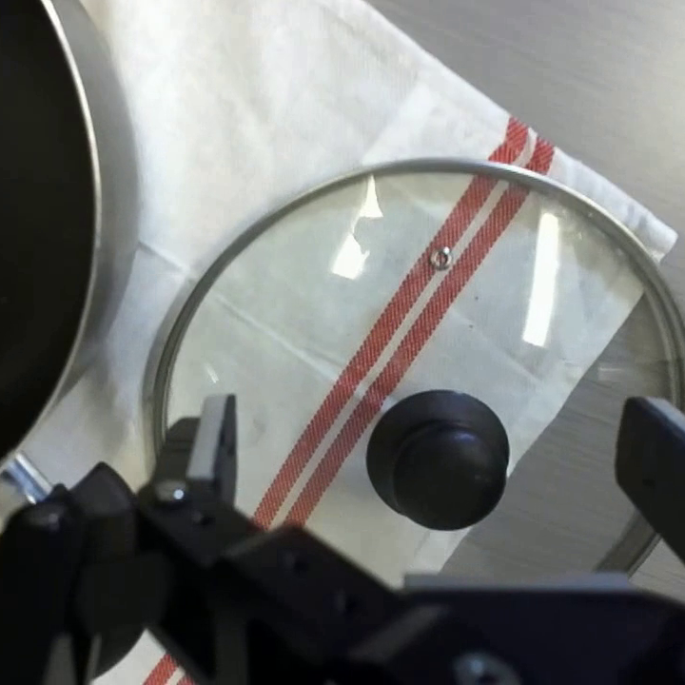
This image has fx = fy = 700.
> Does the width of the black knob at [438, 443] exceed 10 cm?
no
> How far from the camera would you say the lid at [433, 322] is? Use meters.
0.316 m
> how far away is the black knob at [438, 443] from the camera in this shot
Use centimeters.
27.6 cm
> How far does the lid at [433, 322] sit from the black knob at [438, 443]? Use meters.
0.064 m
